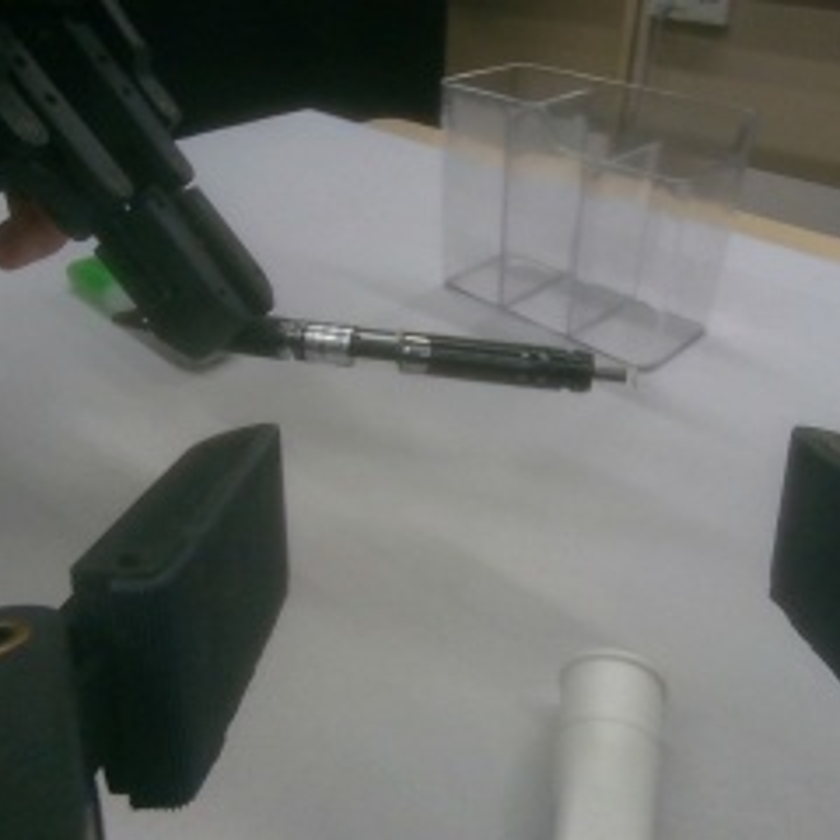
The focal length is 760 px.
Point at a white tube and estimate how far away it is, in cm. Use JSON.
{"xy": [614, 691], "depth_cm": 17.5}
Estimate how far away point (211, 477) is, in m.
0.082
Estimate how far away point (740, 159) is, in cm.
30.9
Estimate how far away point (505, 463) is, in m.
0.283
